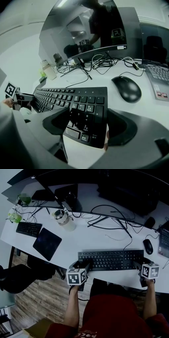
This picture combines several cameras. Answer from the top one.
### What's the range from the camera to the keyboard @ (68, 96)? Roughly is fine.
~5in.

### What's the range from the camera to the spot at pixel (53, 56)? Roughly is fine.
~15in.

### What's the range from the camera to the spot at pixel (116, 112)? Roughly is fine.
~3in.

### What's the range from the camera to the spot at pixel (64, 58)? Roughly is fine.
~13in.

### What's the range from the camera to the spot at pixel (122, 70)? Roughly is fine.
~8in.

### What's the range from the camera to the spot at pixel (109, 60)? Roughly is fine.
~12in.

### Depth of the spot at pixel (72, 54) from the viewer? Roughly is fine.
~11in.

### Depth to the spot at pixel (101, 81), please. Roughly is fine.
~8in.

